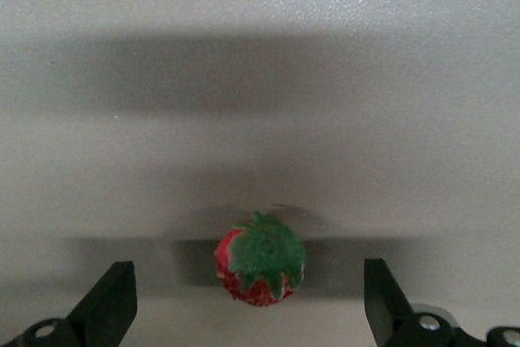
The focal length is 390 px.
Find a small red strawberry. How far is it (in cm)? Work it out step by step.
Position in the image: (261, 253)
Endpoints: (227, 290), (293, 233)
Size in pixels = √((293 - 227)² + (290 - 233)²) = 87 px
Actual size ≈ 3.1 cm
Depth = focal length · actual size / size in pixels = 390 · 3.1 / 87 = 13.9 cm
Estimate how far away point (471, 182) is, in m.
0.139
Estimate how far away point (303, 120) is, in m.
0.137
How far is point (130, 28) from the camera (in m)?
0.132
